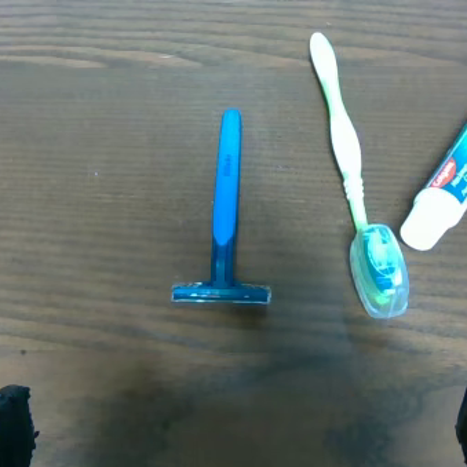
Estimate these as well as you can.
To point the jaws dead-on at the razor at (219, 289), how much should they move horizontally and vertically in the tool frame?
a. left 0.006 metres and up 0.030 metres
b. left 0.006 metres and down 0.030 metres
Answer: b
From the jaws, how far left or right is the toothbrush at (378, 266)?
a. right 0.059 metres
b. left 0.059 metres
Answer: a
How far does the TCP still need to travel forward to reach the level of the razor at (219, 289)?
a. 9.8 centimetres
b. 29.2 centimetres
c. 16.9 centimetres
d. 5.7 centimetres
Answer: a
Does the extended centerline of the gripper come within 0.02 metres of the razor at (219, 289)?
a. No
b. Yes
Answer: a
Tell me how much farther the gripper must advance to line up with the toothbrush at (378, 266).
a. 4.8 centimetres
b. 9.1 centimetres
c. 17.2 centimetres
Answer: b
